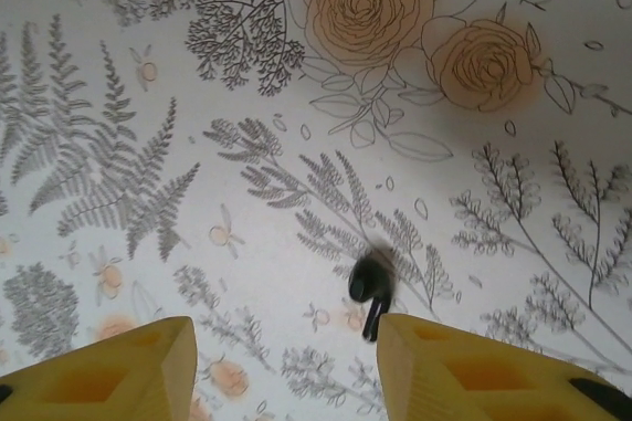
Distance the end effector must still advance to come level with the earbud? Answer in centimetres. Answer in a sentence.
For the fingertips to be even with the earbud, the arm must advance 4.5 cm.
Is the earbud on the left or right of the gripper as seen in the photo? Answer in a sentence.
From the hand's current position, the earbud is to the right.
